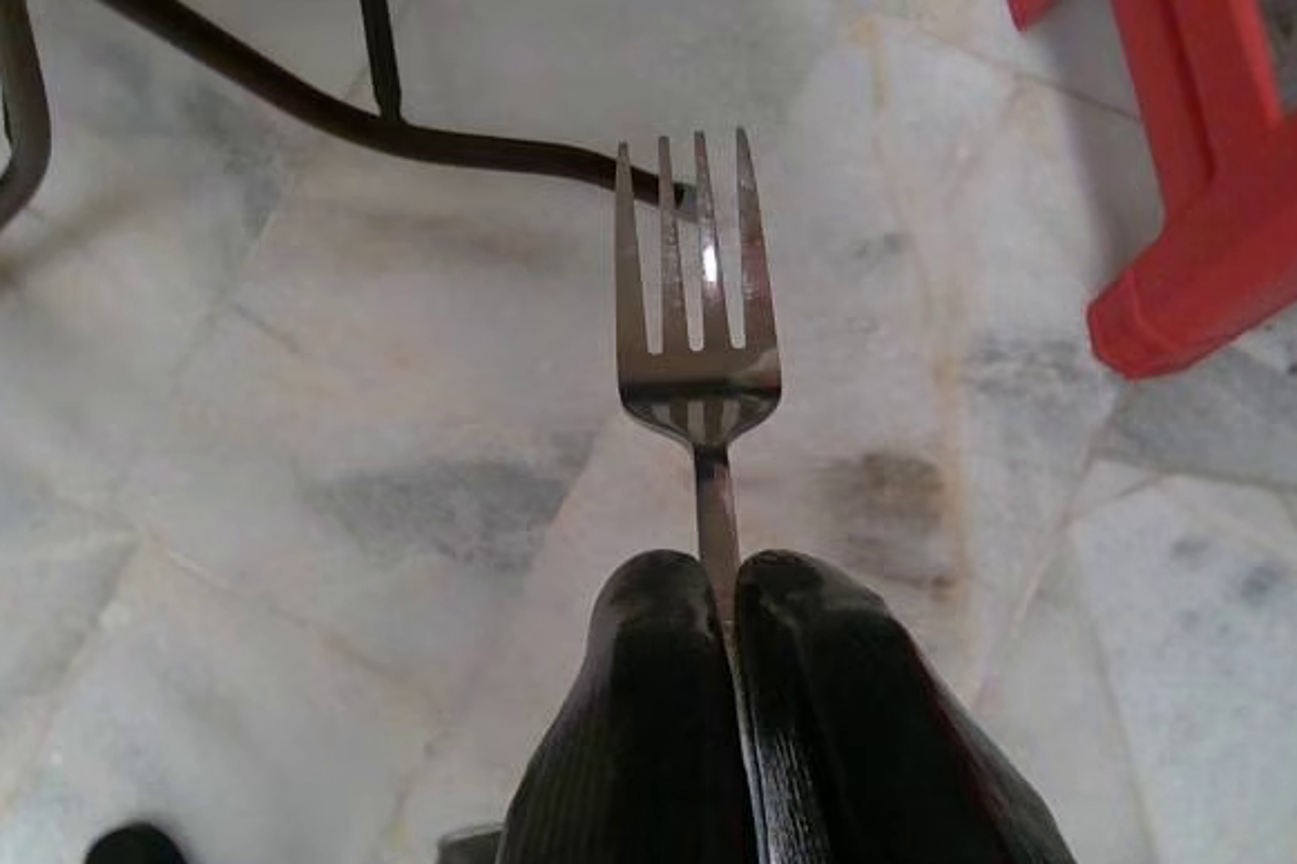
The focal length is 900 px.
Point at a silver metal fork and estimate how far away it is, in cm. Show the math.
Location: (704, 396)
Edge pixels: (631, 413), (779, 397)
Span in the image = √((779 − 631)² + (413 − 397)²) = 149 px
Physical span ≈ 2.1 cm
Depth = focal length × physical span / span in the image = 900 × 2.1 / 149 = 12.7 cm
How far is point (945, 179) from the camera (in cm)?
67.3
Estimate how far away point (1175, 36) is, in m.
0.536
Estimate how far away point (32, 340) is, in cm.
68.6
